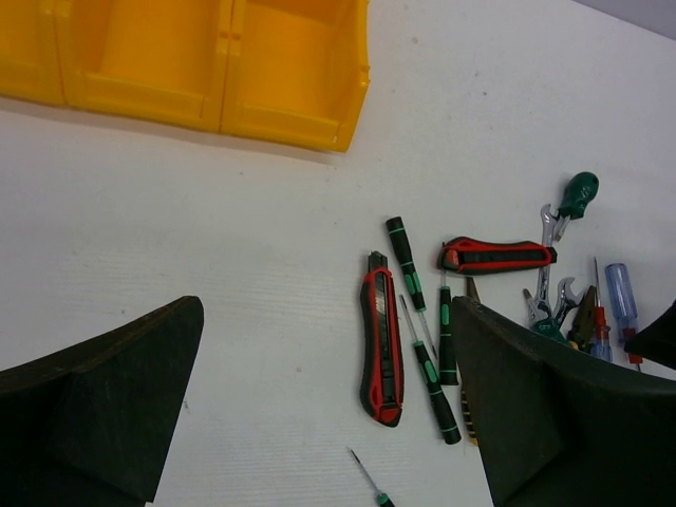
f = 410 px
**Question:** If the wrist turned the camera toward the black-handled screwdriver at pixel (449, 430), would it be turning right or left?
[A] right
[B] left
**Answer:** [A] right

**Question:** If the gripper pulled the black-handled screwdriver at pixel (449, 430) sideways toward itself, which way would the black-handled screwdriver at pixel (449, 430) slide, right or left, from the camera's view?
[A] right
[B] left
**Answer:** [B] left

